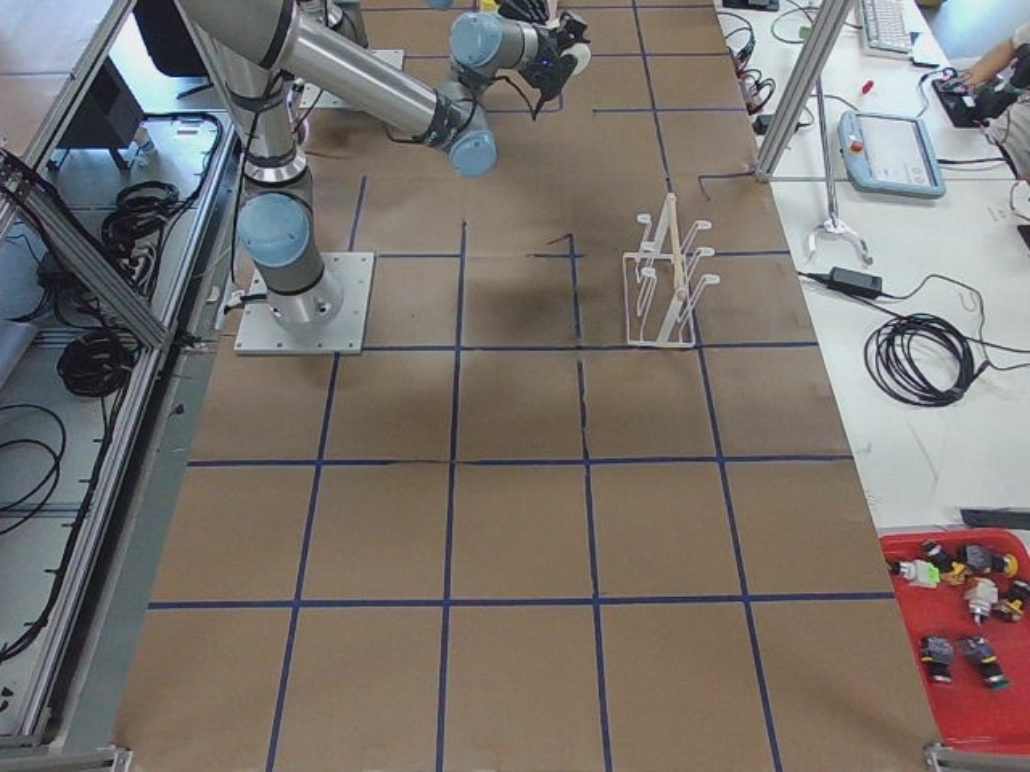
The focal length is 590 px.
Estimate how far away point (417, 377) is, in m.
1.15
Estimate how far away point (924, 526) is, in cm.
106.6
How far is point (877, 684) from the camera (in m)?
0.88
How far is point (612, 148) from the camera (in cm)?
146.3
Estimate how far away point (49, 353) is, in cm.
195.1
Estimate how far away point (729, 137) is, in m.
1.48
